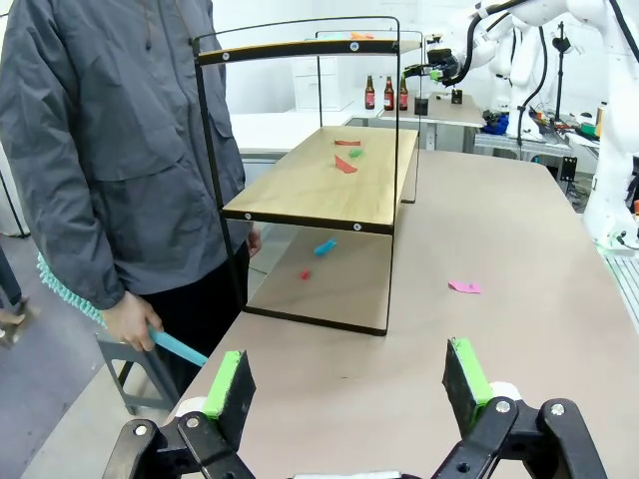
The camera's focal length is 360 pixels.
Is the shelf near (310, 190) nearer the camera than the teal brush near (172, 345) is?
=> Yes
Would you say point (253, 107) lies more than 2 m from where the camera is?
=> Yes
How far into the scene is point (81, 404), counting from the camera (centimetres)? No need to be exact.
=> 120 cm
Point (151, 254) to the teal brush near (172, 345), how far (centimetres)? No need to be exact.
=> 21 cm
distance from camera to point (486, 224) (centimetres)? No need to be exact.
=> 68 cm
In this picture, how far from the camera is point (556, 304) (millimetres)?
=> 463 mm
